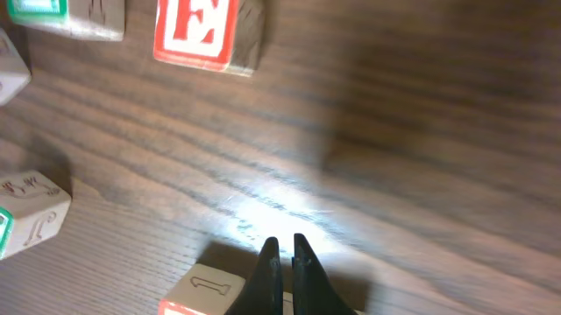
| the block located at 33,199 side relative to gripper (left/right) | left |
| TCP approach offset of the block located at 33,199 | 2.0 inches |
